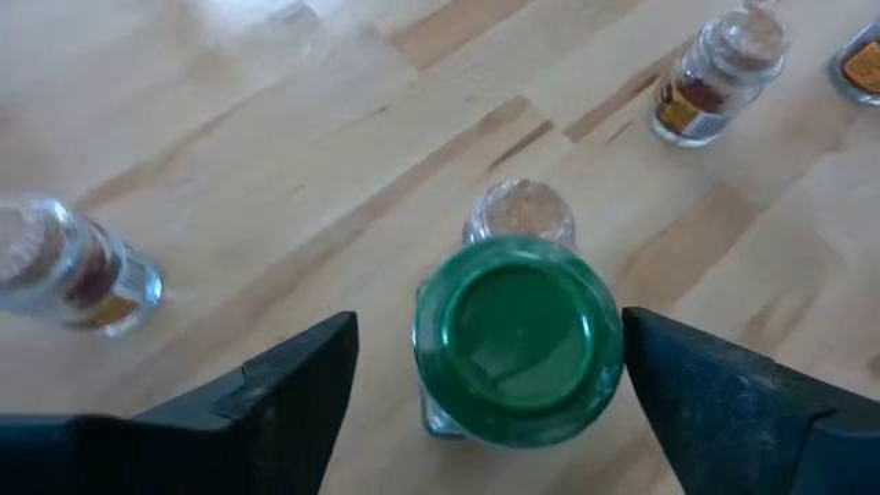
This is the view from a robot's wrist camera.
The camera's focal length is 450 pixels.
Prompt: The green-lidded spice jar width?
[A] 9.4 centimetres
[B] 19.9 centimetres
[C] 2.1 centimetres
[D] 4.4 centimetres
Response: [D] 4.4 centimetres

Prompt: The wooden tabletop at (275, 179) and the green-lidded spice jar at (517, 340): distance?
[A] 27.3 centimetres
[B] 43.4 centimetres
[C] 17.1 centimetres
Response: [C] 17.1 centimetres

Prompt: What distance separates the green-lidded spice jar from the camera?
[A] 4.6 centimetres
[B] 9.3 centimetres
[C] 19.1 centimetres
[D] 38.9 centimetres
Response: [B] 9.3 centimetres

